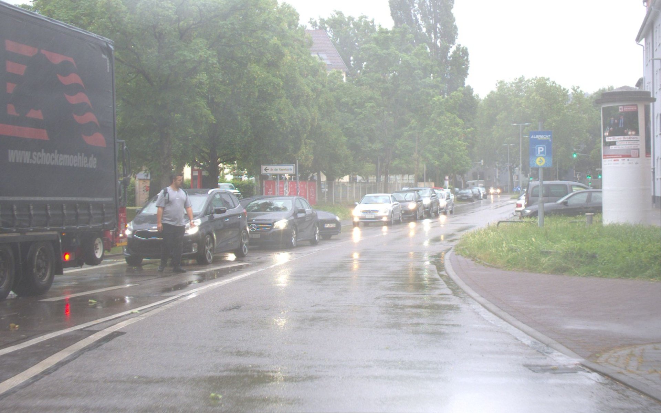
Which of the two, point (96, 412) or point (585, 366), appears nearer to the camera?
point (96, 412)

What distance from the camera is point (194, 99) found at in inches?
1364

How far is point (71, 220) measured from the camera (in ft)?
57.9

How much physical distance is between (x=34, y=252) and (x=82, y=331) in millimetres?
5114

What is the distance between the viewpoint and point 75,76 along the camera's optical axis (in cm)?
1802

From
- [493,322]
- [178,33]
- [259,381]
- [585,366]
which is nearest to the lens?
[259,381]

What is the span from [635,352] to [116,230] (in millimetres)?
10805

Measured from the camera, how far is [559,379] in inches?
386

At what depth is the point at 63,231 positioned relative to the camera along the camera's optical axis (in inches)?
691

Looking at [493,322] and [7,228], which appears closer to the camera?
[493,322]

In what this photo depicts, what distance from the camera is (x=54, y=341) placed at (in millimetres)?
11091

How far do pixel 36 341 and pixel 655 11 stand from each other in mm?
6179

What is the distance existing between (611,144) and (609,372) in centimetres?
194

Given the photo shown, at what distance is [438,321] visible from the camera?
14.0 meters

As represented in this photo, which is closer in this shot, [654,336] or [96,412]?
[96,412]

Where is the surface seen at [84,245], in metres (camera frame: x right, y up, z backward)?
(-4.08, -0.72, -19.75)

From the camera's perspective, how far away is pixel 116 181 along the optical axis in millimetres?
19295

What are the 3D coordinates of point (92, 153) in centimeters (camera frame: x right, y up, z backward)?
(-371, 77, -1853)

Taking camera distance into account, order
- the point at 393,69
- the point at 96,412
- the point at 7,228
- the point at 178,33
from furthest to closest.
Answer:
the point at 393,69 > the point at 178,33 > the point at 7,228 > the point at 96,412

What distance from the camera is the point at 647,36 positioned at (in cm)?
965

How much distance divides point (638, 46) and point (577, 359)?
259 cm

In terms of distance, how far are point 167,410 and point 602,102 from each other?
4380mm

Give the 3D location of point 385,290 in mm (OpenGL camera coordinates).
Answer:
(862, -1333, -17834)
